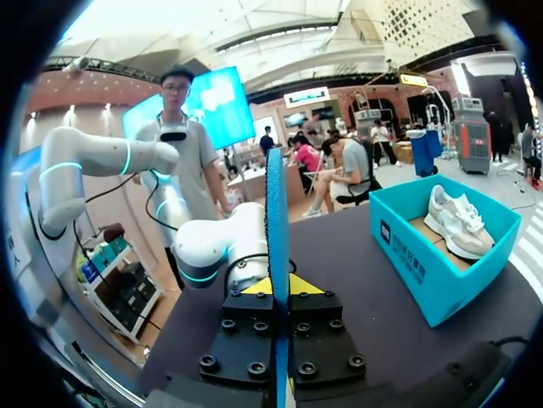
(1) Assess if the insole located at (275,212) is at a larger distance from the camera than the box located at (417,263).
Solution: No
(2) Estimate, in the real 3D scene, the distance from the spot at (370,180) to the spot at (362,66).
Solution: 5.9m
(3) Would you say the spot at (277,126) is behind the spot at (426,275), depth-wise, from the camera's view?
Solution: Yes
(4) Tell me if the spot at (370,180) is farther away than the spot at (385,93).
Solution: No
